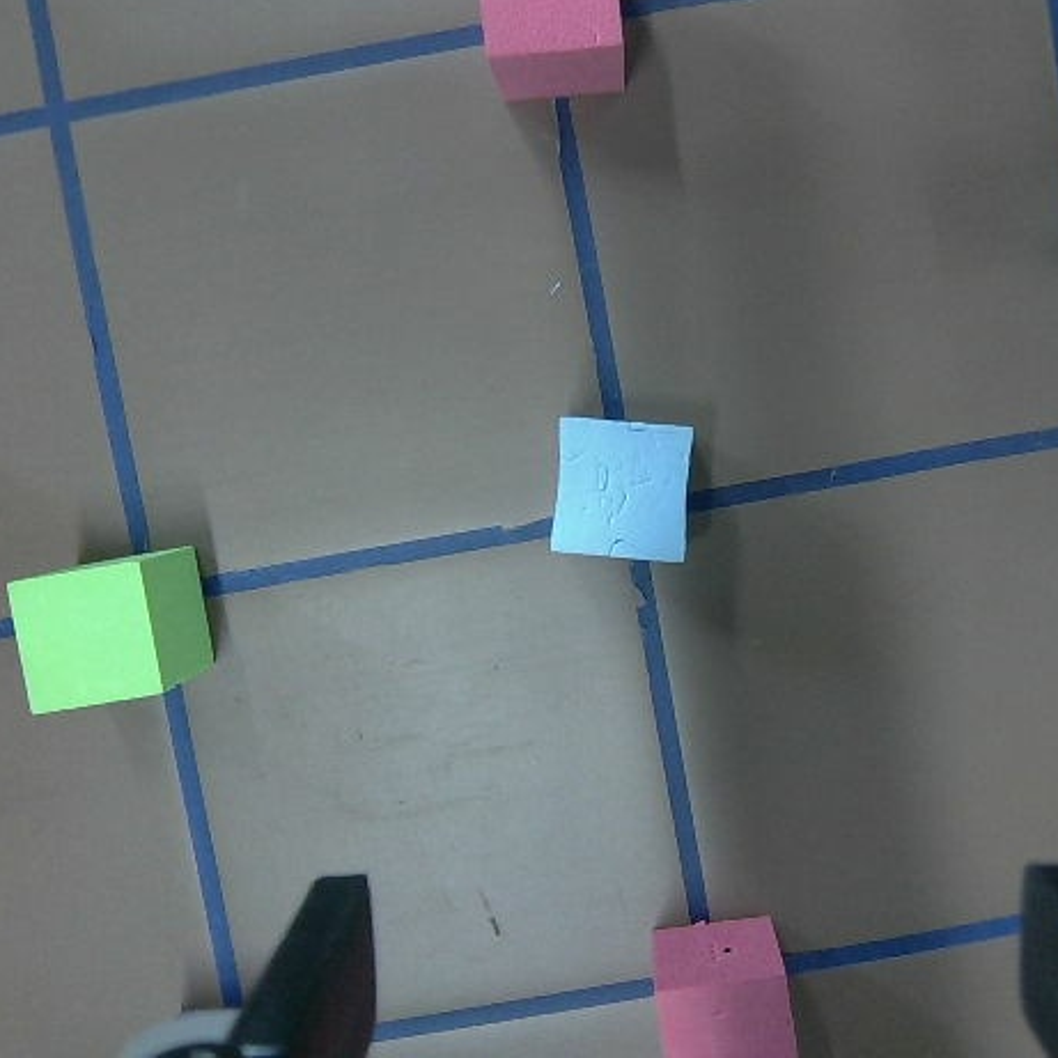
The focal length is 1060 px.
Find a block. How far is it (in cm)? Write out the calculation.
Pixel: (113, 632)
Edges: (99, 562), (125, 697)
Apparent size = sqrt((125 - 99)^2 + (697 - 562)^2) = 137 px
Real size ≈ 6.1 cm
Depth = focal length * real size / apparent size = 1060 * 6.1 / 137 = 47.2 cm
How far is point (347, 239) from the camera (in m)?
0.518
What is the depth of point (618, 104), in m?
0.512
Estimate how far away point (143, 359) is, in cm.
52.2
